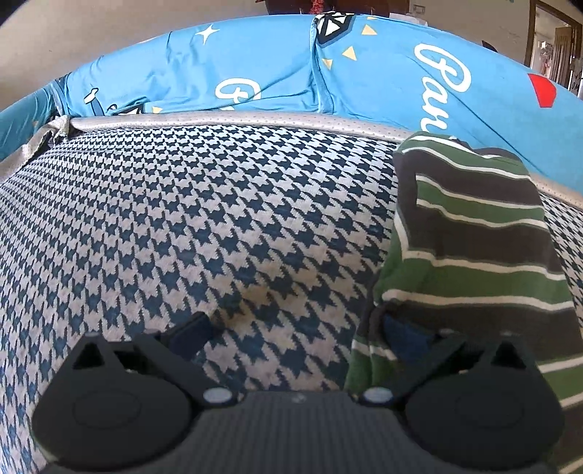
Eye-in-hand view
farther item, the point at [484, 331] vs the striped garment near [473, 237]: The striped garment near [473, 237]
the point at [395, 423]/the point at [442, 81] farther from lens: The point at [442, 81]
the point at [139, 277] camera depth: 17 cm
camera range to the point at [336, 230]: 20 cm
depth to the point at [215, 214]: 21 cm
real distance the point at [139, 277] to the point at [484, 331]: 24 cm
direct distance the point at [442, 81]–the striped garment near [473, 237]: 24 cm
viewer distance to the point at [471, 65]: 25 cm
